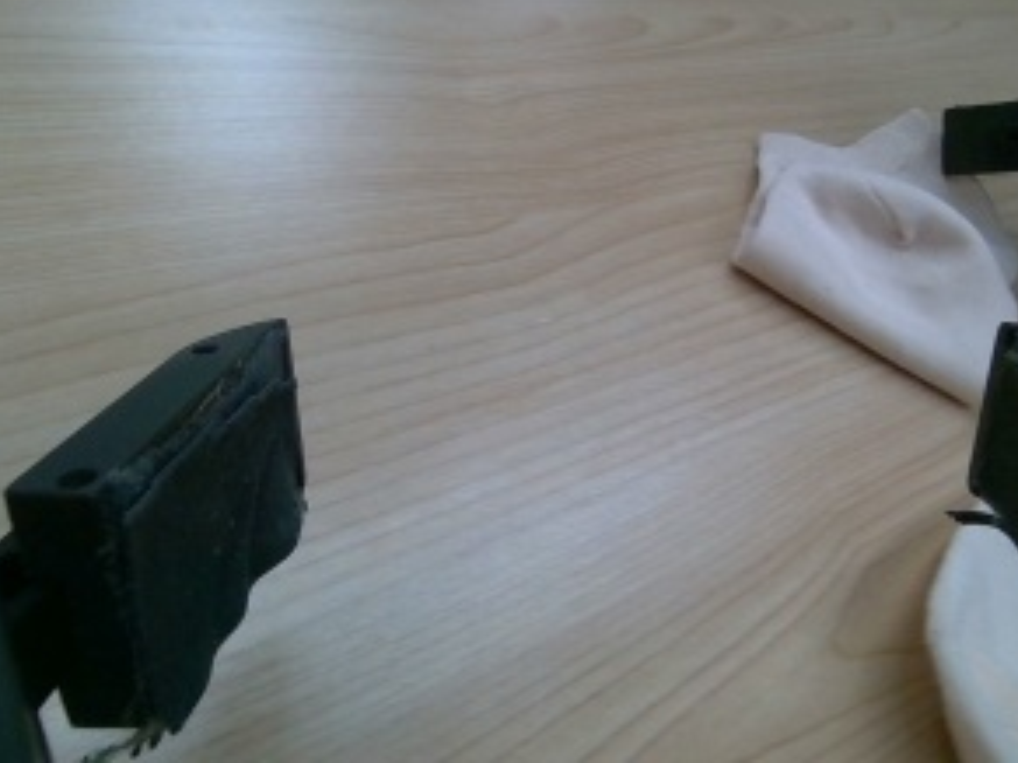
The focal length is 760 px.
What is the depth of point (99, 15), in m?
0.21
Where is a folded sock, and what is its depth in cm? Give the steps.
Location: (869, 246)
Edges: (755, 144), (1015, 303)
Size in pixels = √((1015 − 755)² + (303 − 144)²) = 305 px
Real size ≈ 9.8 cm
Distance from the camera = focal length × real size ÷ size in pixels = 760 × 9.8 ÷ 305 = 24.4 cm
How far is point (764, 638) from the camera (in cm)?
15.4
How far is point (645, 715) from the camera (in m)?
0.14
